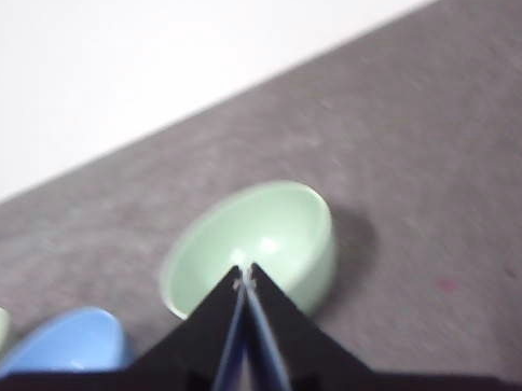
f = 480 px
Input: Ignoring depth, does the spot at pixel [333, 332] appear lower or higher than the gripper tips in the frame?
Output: lower
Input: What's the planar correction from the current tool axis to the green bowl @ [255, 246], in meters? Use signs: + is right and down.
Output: [0.009, 0.129]
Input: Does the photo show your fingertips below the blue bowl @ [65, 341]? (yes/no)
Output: no
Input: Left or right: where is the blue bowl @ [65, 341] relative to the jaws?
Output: left
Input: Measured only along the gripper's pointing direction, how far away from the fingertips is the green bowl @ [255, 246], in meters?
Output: 0.255
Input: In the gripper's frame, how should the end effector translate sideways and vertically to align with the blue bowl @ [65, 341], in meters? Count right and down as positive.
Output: [-0.148, 0.195]
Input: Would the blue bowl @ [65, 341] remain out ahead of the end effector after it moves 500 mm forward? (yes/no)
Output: no
